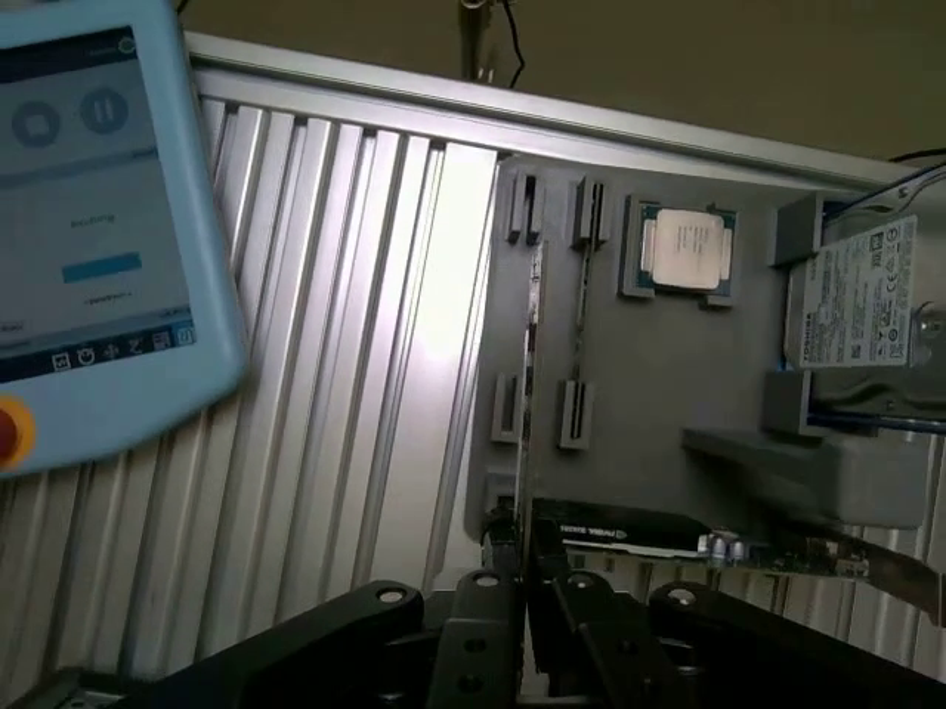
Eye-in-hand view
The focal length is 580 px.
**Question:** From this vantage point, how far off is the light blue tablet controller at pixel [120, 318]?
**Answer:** 29.0 centimeters

